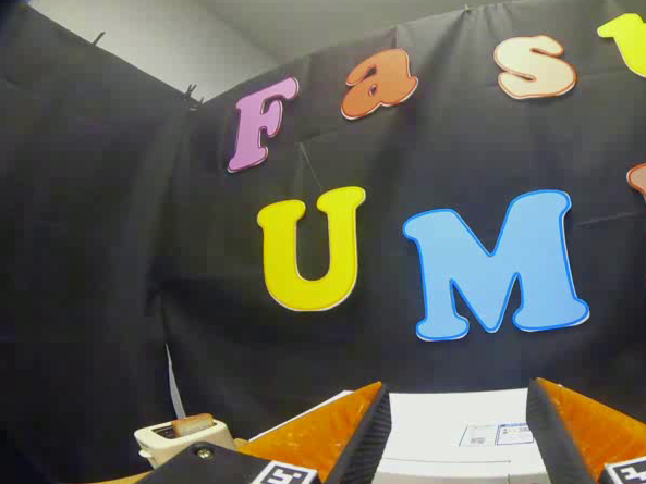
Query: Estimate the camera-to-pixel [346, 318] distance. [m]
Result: 0.740
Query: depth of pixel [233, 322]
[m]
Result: 0.919
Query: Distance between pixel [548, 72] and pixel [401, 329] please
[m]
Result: 0.725
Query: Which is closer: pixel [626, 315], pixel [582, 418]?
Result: pixel [582, 418]
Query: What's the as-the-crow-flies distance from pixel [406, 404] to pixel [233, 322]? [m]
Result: 0.551
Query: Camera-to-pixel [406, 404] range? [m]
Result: 0.512
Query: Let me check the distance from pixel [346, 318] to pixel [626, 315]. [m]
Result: 0.554
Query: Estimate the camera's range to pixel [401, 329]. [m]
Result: 0.670
